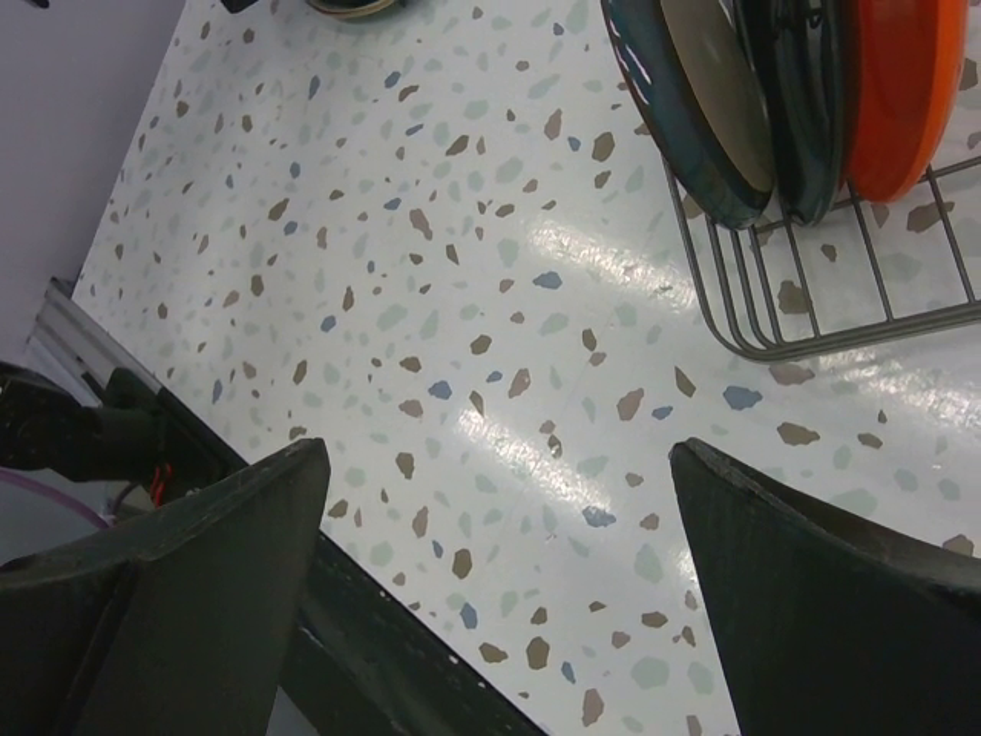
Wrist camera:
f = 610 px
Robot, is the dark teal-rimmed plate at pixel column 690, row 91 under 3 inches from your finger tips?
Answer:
No.
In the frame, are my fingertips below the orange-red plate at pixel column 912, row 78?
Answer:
Yes.
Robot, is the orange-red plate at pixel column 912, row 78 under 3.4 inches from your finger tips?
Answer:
No.
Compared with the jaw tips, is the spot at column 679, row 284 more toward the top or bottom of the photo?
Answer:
Top.
